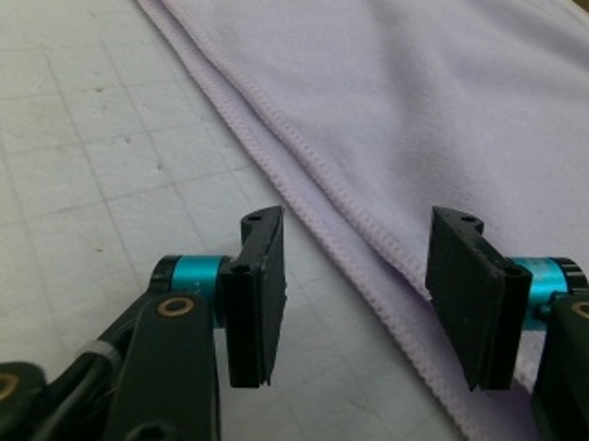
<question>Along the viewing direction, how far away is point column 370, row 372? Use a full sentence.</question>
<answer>Seen from the camera, point column 370, row 372 lies at a depth of 110mm.</answer>
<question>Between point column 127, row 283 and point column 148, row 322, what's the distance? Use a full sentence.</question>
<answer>Going straight from point column 127, row 283 to point column 148, row 322 covers 47mm.</answer>
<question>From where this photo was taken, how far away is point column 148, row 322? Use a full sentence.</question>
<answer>The distance between the lens and point column 148, row 322 is 64mm.</answer>
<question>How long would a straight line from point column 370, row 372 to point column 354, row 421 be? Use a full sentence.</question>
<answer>Taking depth into account, point column 370, row 372 and point column 354, row 421 are 14mm apart.</answer>
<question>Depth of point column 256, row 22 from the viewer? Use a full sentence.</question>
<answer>As far as I can tell, point column 256, row 22 is 191mm from the camera.</answer>
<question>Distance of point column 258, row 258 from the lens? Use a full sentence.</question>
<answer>The camera is separated from point column 258, row 258 by 74mm.</answer>
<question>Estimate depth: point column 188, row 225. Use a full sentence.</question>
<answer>Looking through the camera, point column 188, row 225 is about 122mm away.</answer>
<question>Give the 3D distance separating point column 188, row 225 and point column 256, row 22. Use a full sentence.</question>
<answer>Measured in 3D, the distance from point column 188, row 225 to point column 256, row 22 is 119mm.</answer>
